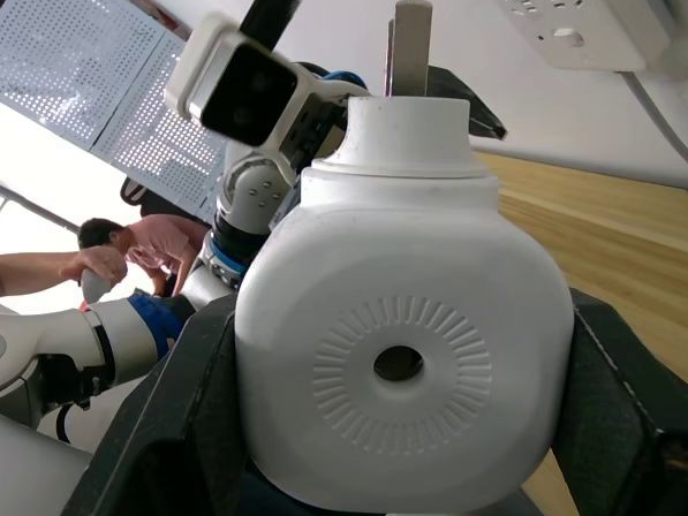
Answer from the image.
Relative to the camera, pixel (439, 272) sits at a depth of 71 mm.
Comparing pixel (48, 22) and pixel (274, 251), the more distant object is pixel (48, 22).
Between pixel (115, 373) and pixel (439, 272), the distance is 320 mm.
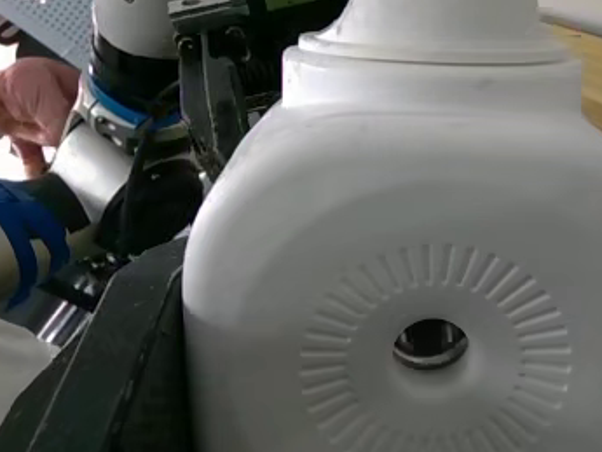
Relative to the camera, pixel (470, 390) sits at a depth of 78 mm.
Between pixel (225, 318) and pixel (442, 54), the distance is 36 mm.
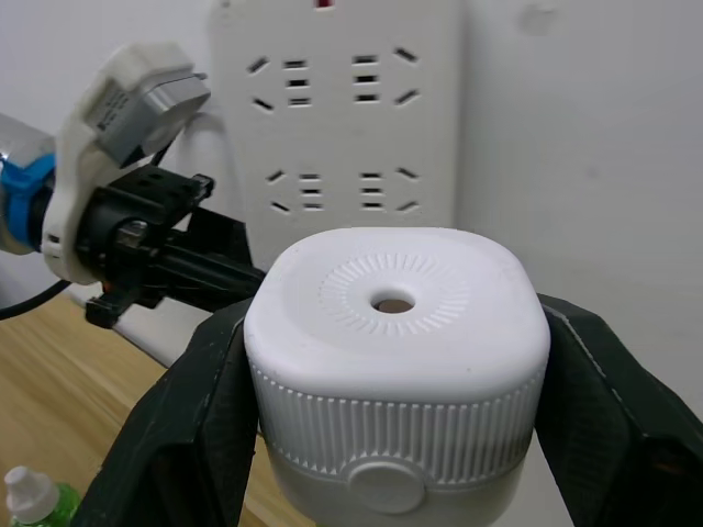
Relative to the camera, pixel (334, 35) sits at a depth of 122 mm.
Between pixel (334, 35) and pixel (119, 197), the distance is 117 mm.
